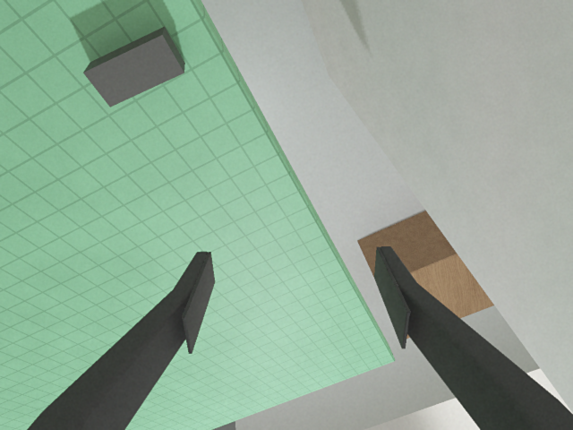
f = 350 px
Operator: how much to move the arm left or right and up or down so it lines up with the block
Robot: 7.9 centimeters to the left, then 6.3 centimeters up.
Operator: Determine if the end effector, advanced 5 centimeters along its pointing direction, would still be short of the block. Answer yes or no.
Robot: Yes.
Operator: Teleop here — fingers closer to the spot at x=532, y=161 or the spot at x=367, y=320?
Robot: The spot at x=532, y=161.
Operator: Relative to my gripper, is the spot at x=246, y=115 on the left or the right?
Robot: Left.
